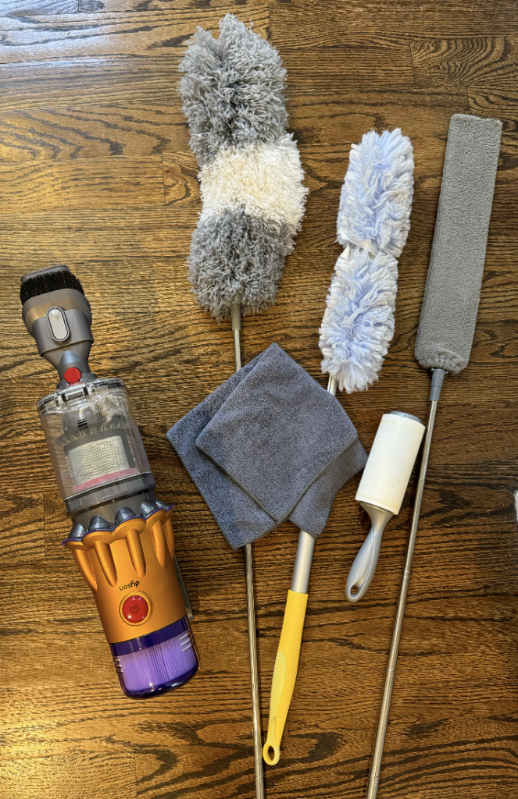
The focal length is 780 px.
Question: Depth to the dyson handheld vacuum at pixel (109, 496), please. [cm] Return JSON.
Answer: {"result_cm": 78.6}

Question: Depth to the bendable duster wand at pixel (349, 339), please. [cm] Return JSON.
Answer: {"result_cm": 89.7}

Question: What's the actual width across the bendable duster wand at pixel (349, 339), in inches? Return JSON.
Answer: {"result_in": 3.1}

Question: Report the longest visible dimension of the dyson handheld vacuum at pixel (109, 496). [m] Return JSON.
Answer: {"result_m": 0.444}

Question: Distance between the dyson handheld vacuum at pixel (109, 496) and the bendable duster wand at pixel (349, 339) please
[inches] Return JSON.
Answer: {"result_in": 12.7}

